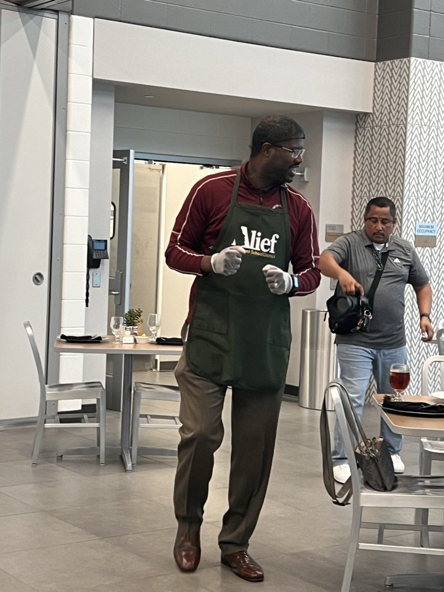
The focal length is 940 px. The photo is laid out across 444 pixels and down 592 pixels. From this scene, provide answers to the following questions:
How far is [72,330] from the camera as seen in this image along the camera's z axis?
708 cm

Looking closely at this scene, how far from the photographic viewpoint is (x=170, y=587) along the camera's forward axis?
145 inches

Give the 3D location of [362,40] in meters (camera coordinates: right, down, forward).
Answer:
(1.26, -2.29, 8.48)

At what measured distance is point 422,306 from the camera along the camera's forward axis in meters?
5.51

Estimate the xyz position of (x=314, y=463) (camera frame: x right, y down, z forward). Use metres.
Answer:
(0.59, 1.07, 6.06)

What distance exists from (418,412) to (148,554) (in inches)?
54.5

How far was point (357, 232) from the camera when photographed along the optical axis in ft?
18.4

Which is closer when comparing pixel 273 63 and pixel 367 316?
pixel 367 316

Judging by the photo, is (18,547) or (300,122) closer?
(18,547)

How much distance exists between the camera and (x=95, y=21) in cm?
703

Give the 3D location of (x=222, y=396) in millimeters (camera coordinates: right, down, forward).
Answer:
(1, 403, 3771)

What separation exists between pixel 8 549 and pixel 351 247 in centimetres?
261

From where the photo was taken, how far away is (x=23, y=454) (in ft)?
19.6

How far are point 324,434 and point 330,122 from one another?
5.58m

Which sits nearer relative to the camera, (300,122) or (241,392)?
(241,392)

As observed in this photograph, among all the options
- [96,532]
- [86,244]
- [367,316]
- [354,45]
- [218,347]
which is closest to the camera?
[218,347]

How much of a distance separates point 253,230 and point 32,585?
161 centimetres

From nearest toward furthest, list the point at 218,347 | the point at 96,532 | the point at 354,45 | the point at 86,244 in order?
the point at 218,347, the point at 96,532, the point at 86,244, the point at 354,45

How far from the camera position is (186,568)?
150 inches

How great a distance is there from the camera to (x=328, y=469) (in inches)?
134

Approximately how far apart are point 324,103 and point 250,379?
510 centimetres

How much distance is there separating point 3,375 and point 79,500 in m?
2.08

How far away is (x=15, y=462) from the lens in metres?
5.75
